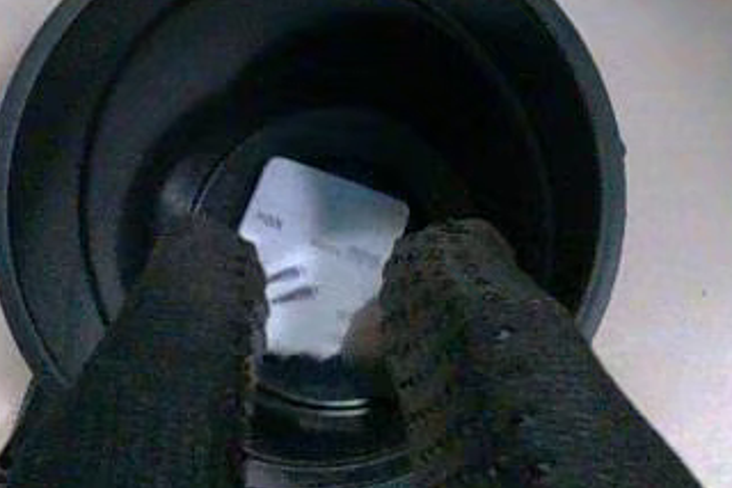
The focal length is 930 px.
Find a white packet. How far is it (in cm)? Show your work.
Pixel: (323, 241)
Edge pixels: (269, 351), (343, 176)
Size in pixels = √((343 − 269)² + (351 − 176)²) = 190 px
True size ≈ 12.0 cm
Depth = focal length × true size ÷ size in pixels = 930 × 12.0 ÷ 190 = 58.7 cm
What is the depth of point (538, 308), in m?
0.08
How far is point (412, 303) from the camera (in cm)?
8.6
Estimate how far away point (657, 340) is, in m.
0.58
